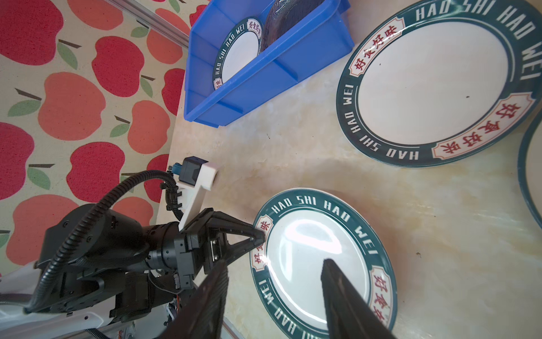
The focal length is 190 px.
(1) How far forward until the jaws are level with the blue plastic bin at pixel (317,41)? No need to be exact.
Solution: 24 cm
(2) Estimate the sideways and vertical offset of the blue plastic bin from the gripper's line of sight. No need to be exact.
Solution: 6 cm to the right, 11 cm up
